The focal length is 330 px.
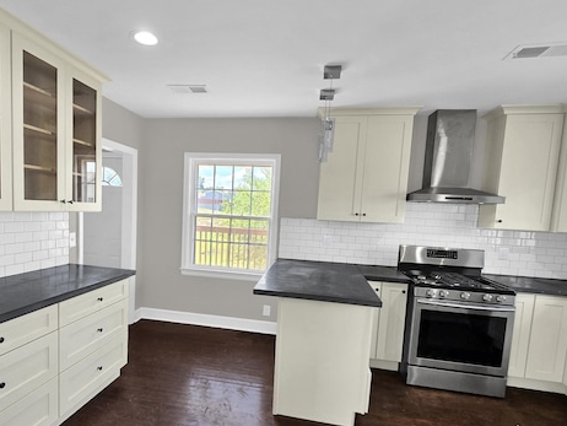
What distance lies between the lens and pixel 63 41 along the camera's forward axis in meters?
2.08

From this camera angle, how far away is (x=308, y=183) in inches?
152

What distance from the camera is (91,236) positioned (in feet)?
12.8

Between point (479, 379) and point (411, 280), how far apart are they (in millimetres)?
994

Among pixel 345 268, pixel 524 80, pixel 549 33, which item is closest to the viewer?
pixel 549 33

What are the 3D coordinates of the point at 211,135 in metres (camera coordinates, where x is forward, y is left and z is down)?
(3.96, 0.87, -0.90)

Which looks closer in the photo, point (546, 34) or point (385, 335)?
point (546, 34)

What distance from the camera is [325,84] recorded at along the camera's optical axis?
9.13ft

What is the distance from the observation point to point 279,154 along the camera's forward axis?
3.88m

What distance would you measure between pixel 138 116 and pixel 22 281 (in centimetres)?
238

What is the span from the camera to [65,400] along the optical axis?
194cm

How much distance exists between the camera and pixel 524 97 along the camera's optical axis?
10.2ft

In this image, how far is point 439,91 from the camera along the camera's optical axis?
2.96 m

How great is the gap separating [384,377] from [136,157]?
3.51 meters

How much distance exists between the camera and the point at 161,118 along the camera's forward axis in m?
3.97

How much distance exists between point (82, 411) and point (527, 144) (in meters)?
4.35

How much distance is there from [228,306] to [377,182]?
2.20 metres

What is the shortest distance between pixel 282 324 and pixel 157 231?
2.37 metres

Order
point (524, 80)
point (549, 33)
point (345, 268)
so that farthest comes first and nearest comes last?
point (345, 268) → point (524, 80) → point (549, 33)

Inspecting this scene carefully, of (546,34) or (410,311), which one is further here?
(410,311)

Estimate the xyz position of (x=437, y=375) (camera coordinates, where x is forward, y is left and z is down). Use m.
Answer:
(3.02, -1.35, 1.45)

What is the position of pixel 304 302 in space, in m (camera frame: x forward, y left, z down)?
(2.33, -0.14, 0.64)

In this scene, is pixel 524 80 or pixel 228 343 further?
pixel 228 343
